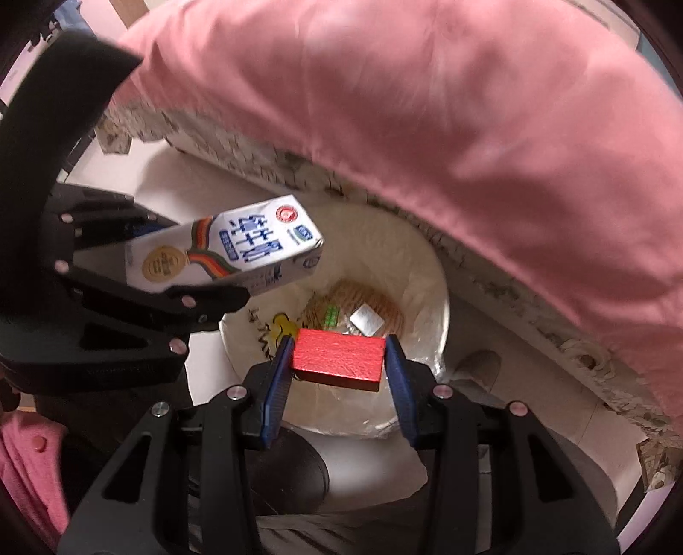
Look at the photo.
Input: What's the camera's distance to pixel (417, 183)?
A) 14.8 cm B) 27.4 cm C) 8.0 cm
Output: A
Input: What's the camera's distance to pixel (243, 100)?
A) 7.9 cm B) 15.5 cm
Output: B
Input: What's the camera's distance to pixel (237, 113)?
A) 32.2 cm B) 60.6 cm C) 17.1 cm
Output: C
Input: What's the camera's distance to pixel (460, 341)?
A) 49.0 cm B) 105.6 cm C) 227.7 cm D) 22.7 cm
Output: A
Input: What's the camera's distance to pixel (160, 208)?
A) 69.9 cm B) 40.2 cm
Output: A
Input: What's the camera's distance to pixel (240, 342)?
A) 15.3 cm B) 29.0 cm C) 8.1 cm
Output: B
